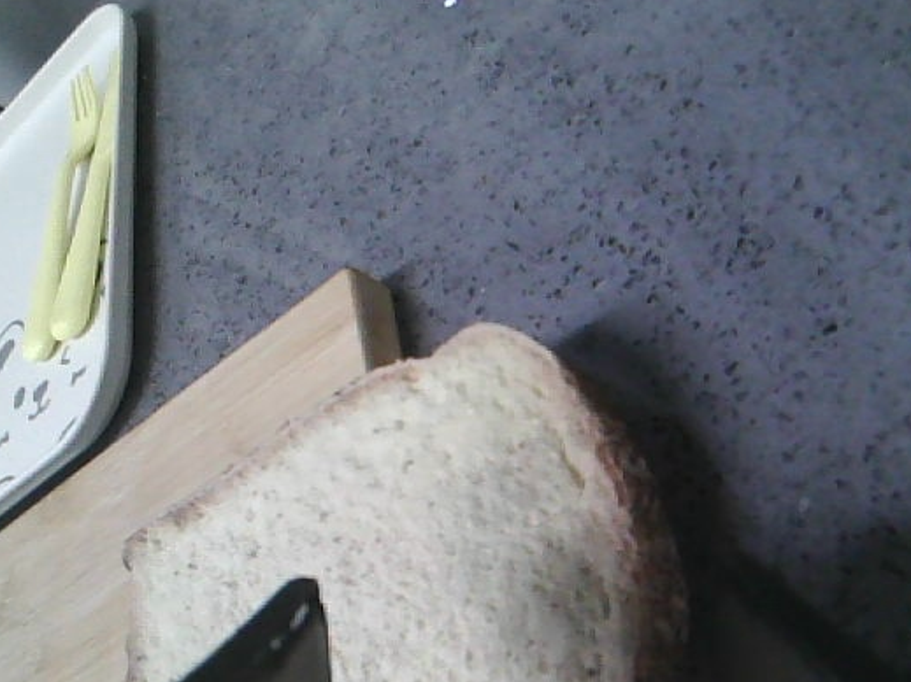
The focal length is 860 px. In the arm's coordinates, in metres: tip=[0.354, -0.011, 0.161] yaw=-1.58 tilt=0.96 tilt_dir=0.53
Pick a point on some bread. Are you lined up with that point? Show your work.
Bread: pixel (473, 519)
Spot straight below the gripper: (638, 653)
Offset right in the picture ≈ -0.032 m
Offset up in the picture ≈ 0.028 m
Picture right, in the arm's axes = (cos(yaw), sin(yaw)) = (cos(-1.58), sin(-1.58)) = (-0.009, -1.000)
Picture up, in the arm's axes = (-sin(yaw), cos(yaw)) = (1.000, -0.009)
Move = offset right * picture right + offset up * picture up = -0.032 * (-0.009, -1.000) + 0.028 * (1.000, -0.009) = (0.028, 0.032) m
Target = tip + move = (0.354, -0.011) + (0.028, 0.032) = (0.382, 0.021) m
Distance to move = sqrt(0.028^2 + 0.032^2) = 0.043 m
Lined up (within 0.02 m)? 0.043 >= 0.02, so no
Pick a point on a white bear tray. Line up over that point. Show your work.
White bear tray: pixel (25, 416)
Spot straight below the gripper: (638, 653)
Offset right in the picture ≈ -0.298 m
Offset up in the picture ≈ 0.128 m
Picture right, in the arm's axes = (cos(yaw), sin(yaw)) = (cos(-1.58), sin(-1.58)) = (-0.009, -1.000)
Picture up, in the arm's axes = (-sin(yaw), cos(yaw)) = (1.000, -0.009)
Move = offset right * picture right + offset up * picture up = -0.298 * (-0.009, -1.000) + 0.128 * (1.000, -0.009) = (0.131, 0.297) m
Target = tip + move = (0.354, -0.011) + (0.131, 0.297) = (0.485, 0.286) m
Distance to move = sqrt(0.131^2 + 0.297^2) = 0.325 m
Already lined up (within 0.02 m)? 0.325 >= 0.02, so no
